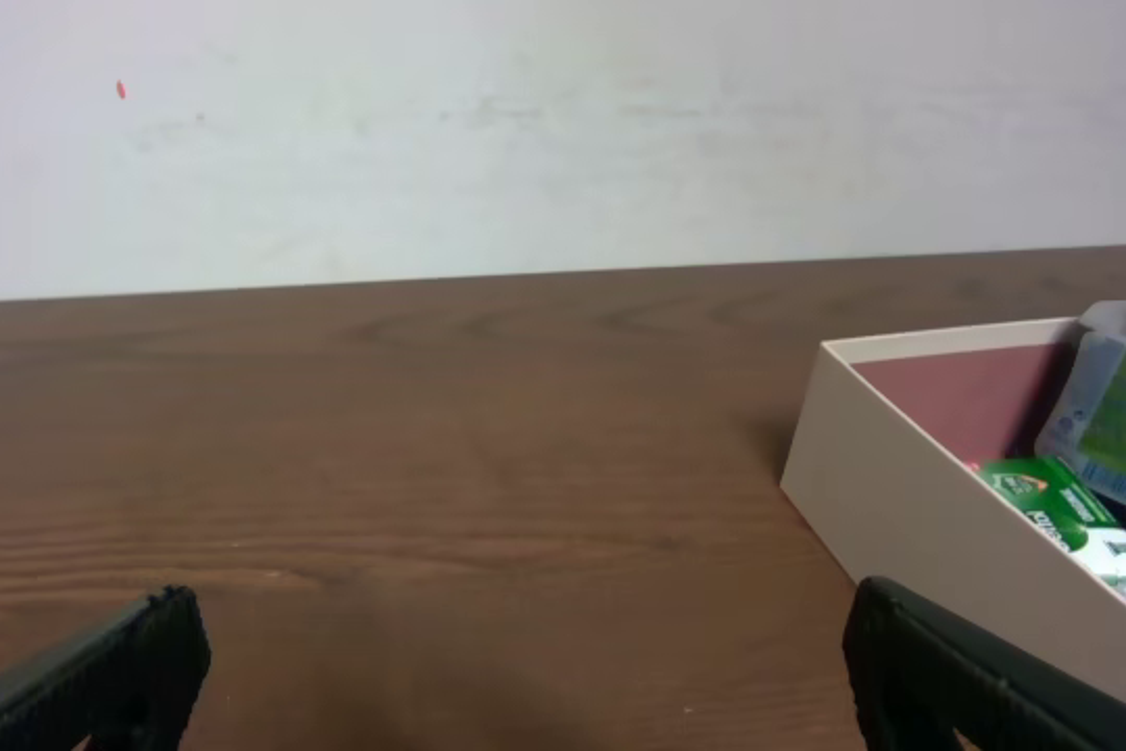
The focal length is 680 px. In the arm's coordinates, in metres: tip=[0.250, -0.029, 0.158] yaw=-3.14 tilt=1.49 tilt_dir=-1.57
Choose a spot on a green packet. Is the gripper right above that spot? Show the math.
Green packet: pixel (1035, 482)
Spot straight below the gripper: below the picture
Offset right in the picture ~ 0.256 m
Offset up in the picture ~ 0.187 m
Picture right, in the arm's axes = (cos(yaw), sin(yaw)) = (cos(-3.14), sin(-3.14)) = (-1.000, -0.002)
Picture up, in the arm's axes = (-sin(yaw), cos(yaw)) = (0.002, -1.000)
Move = offset right * picture right + offset up * picture up = 0.256 * (-1.000, -0.002) + 0.187 * (0.002, -1.000) = (-0.256, -0.188) m
Goal = tip + move = (0.250, -0.029) + (-0.256, -0.188) = (-0.006, -0.217) m
Distance to move = sqrt((-0.256)**2 + (-0.188)**2) = 0.318 m
Lined up (within 0.02 m)? 0.318 >= 0.02, so no
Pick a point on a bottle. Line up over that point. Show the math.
Bottle: pixel (1110, 424)
Spot straight below the gripper: below the picture
Offset right in the picture ~ 0.292 m
Offset up in the picture ~ 0.202 m
Picture right, in the arm's axes = (cos(yaw), sin(yaw)) = (cos(-3.14), sin(-3.14)) = (-1.000, -0.002)
Picture up, in the arm's axes = (-sin(yaw), cos(yaw)) = (0.002, -1.000)
Move = offset right * picture right + offset up * picture up = 0.292 * (-1.000, -0.002) + 0.202 * (0.002, -1.000) = (-0.292, -0.203) m
Goal = tip + move = (0.250, -0.029) + (-0.292, -0.203) = (-0.042, -0.232) m
Distance to move = sqrt((-0.292)**2 + (-0.203)**2) = 0.356 m
Lined up to begin with (within 0.02 m)? 0.356 >= 0.02, so no
